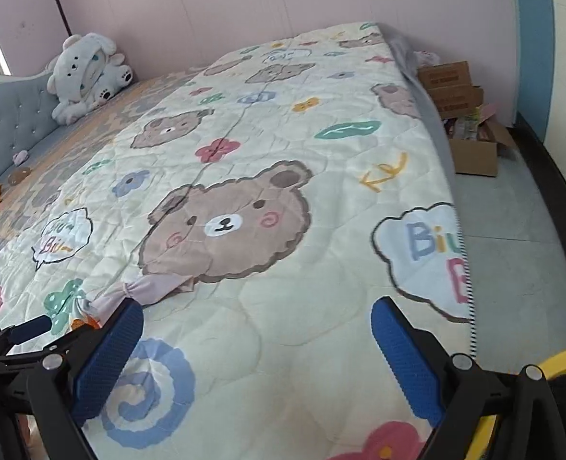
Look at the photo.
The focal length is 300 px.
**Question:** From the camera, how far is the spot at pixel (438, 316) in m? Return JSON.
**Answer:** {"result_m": 0.207}

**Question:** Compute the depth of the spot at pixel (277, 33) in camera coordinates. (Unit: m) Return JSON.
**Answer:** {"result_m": 1.328}

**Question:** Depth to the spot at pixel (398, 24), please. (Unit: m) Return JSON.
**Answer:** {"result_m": 1.095}

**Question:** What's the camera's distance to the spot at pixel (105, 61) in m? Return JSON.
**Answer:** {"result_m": 1.537}

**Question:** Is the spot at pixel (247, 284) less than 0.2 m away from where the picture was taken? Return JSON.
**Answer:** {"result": false}

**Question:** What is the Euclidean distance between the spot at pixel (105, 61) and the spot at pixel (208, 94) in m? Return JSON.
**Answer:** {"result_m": 1.402}

